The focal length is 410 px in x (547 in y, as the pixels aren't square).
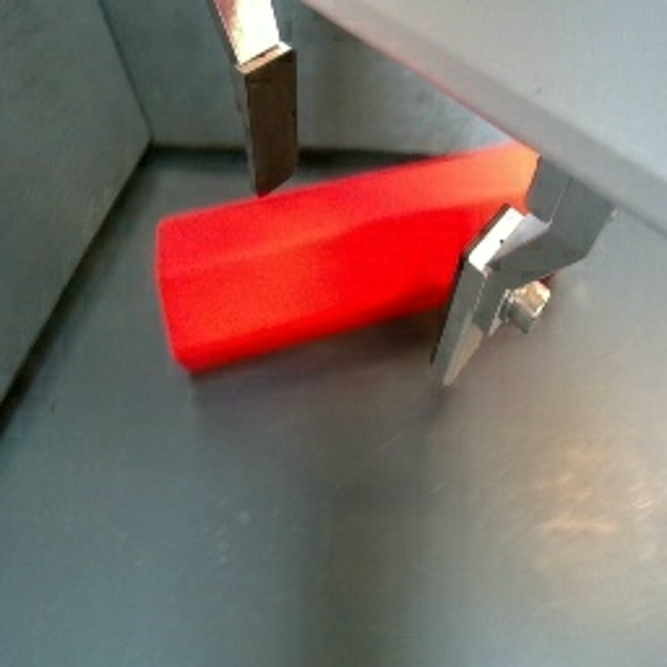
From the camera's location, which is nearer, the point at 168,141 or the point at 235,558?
the point at 235,558

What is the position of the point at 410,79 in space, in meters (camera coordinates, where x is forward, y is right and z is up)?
(0.201, 0.042, 0.095)

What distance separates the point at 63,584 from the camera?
0.11 meters

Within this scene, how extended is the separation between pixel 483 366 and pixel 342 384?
5.1 cm

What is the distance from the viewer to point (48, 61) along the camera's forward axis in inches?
7.12

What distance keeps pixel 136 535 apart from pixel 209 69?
176 mm

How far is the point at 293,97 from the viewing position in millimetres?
153

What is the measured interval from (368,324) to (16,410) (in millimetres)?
127

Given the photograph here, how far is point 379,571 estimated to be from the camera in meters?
0.11

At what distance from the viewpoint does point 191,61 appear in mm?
213

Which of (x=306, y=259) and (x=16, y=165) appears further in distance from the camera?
(x=16, y=165)

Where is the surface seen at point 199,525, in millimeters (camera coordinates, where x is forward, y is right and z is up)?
(119, -37, -42)

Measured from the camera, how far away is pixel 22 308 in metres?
0.15

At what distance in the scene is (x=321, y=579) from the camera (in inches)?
4.35

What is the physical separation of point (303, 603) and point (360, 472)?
33 mm

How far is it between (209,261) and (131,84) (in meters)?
0.14

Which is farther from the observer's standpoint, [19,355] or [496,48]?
[19,355]

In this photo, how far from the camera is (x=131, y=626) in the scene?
4.15 inches

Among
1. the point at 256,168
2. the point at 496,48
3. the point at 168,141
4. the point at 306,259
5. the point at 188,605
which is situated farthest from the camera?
the point at 168,141

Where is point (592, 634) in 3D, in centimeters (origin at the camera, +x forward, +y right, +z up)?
(10.2, 6.7, -5.7)

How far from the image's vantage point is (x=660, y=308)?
0.520 feet

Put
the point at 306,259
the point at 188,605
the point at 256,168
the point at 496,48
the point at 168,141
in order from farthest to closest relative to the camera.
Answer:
the point at 168,141
the point at 256,168
the point at 306,259
the point at 188,605
the point at 496,48

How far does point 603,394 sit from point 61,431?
0.18m
